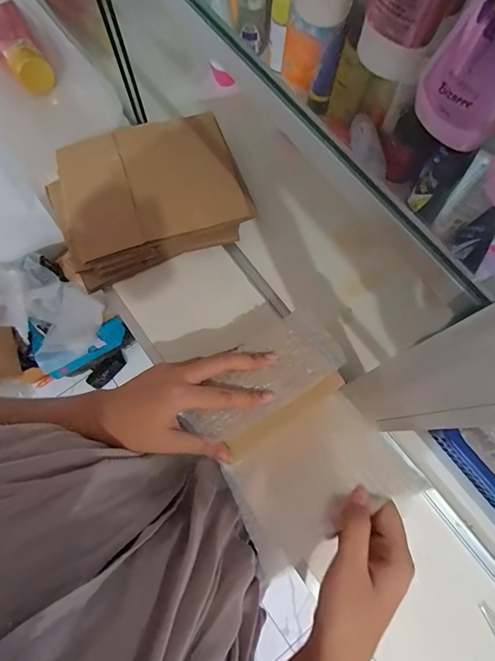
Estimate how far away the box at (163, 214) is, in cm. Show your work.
Edges: (58, 226), (236, 164)
True span ≈ 23.2 cm
Span in the image = sqrt((236 - 58)^2 + (226 - 164)^2) = 188 px
Focal length ≈ 370 px
Depth = focal length * true span / span in the image = 370 * 23.2 / 188 = 45.7 cm
